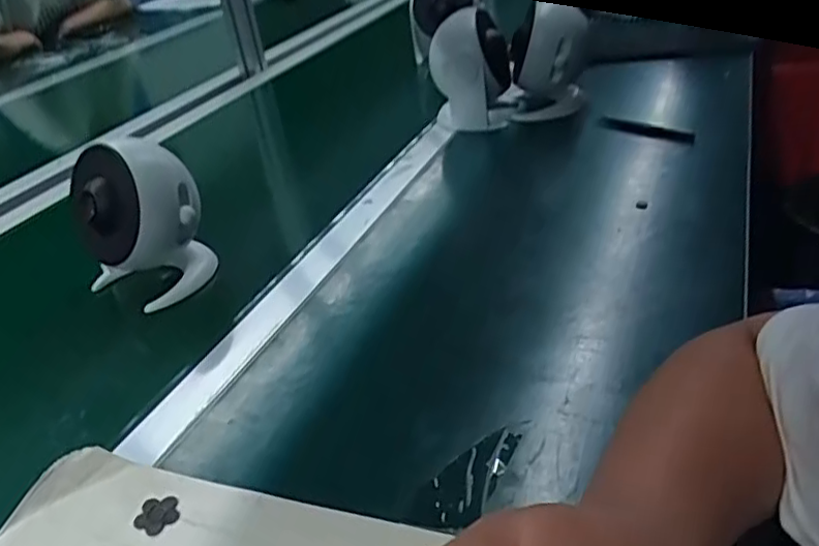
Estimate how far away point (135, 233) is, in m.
0.558
